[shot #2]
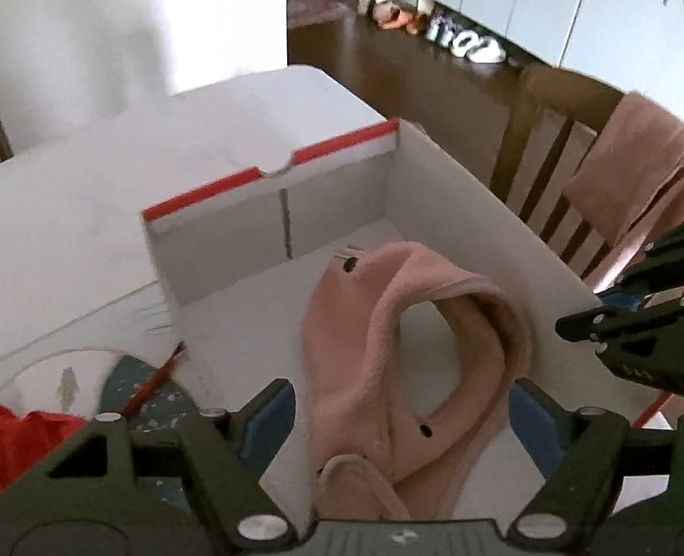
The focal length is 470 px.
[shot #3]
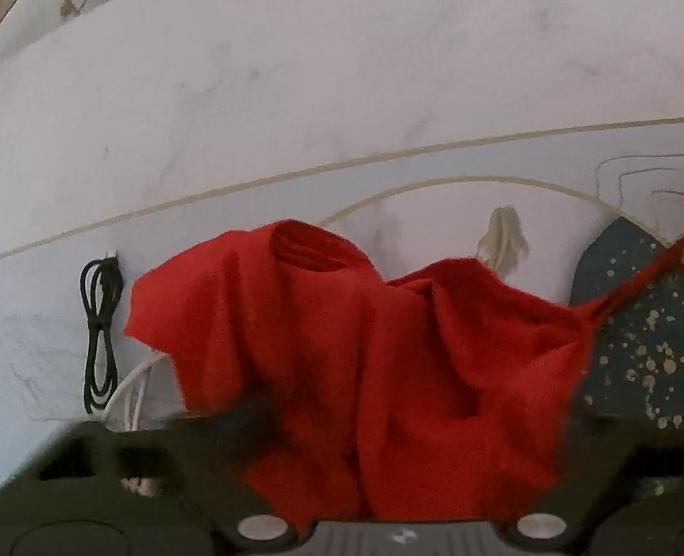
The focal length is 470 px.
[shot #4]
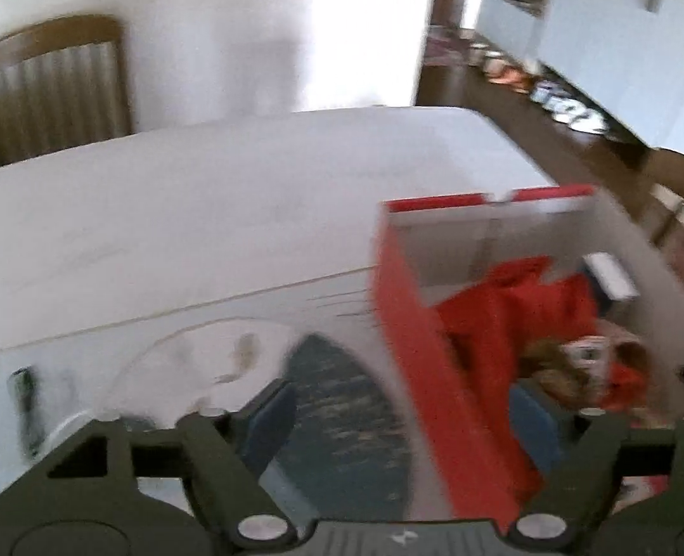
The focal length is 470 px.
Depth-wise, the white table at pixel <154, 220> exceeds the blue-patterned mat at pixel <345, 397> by 4.7 in.
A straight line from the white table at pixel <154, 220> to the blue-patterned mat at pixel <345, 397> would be 11.1 in long.
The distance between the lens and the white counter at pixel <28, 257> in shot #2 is 16.1 in.
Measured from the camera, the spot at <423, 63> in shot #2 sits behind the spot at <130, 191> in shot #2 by 65.7 in.
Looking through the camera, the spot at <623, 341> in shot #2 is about 7.5 in away.
